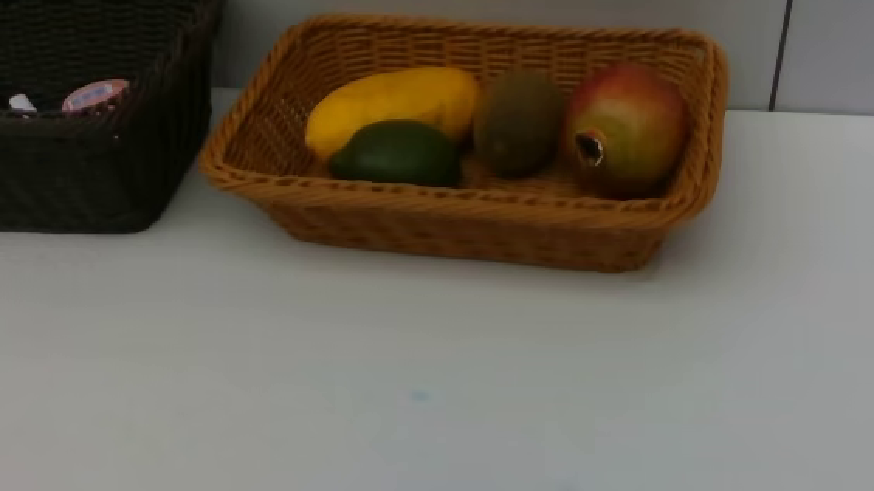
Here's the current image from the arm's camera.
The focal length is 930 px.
the orange basket depth from viewpoint: 54 cm
the orange basket max extent: 30 cm
